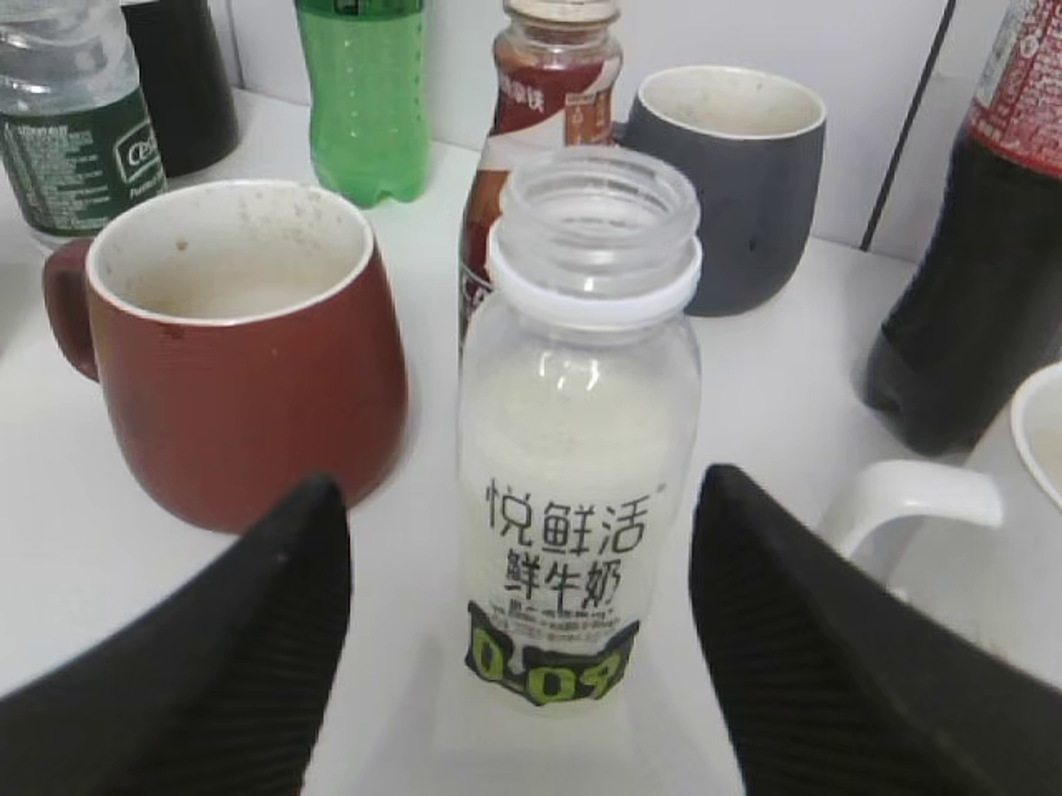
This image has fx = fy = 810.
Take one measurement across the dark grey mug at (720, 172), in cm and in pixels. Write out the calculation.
Actual span ≈ 11.2 cm
Edge pixels: (712, 318), (726, 66)
Span in the image = √((726 − 712)² + (318 − 66)²) = 252 px
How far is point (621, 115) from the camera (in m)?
0.425
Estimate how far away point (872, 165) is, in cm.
38.8
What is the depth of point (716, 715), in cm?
21.5
